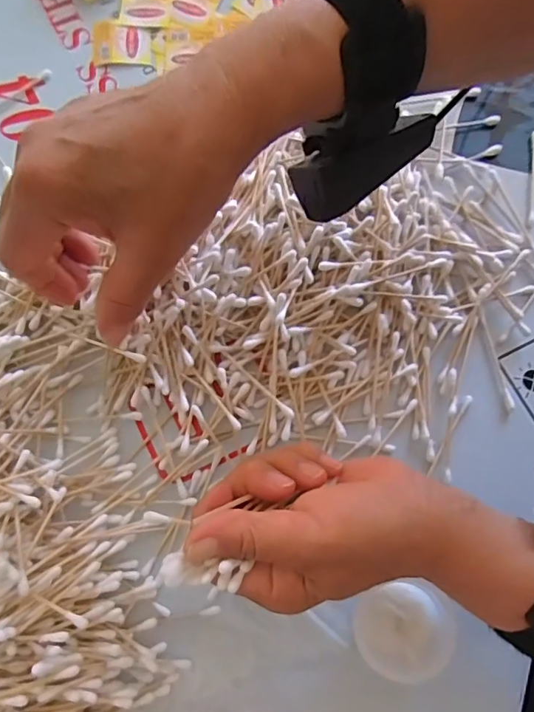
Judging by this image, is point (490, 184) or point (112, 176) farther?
point (490, 184)

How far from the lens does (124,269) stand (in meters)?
0.217

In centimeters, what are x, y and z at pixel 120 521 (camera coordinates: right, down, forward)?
(-9.1, 10.3, 30.3)

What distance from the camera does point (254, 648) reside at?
0.933 ft

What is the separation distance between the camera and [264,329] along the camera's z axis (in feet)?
1.059

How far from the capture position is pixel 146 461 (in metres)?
0.319

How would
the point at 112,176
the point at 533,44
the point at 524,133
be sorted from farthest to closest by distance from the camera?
1. the point at 524,133
2. the point at 533,44
3. the point at 112,176

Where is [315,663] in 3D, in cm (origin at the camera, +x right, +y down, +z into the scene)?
(2.7, 17.8, 28.1)

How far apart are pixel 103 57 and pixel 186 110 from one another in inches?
10.22

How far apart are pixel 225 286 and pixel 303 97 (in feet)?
0.472

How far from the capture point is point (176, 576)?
0.697ft

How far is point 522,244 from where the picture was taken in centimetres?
36.4

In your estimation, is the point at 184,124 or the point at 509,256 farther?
the point at 509,256

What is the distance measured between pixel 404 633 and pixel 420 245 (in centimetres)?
23.3

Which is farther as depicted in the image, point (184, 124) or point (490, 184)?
point (490, 184)

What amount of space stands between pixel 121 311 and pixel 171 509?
13.5 centimetres

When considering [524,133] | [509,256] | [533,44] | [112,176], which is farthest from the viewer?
[524,133]

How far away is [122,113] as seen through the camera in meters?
0.202

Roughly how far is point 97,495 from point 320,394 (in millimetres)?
153

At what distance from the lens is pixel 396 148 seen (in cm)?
26.4

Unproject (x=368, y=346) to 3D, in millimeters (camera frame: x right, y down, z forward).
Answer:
(64, -4, 334)

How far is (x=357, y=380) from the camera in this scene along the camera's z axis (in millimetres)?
329

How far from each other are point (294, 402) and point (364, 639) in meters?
0.141
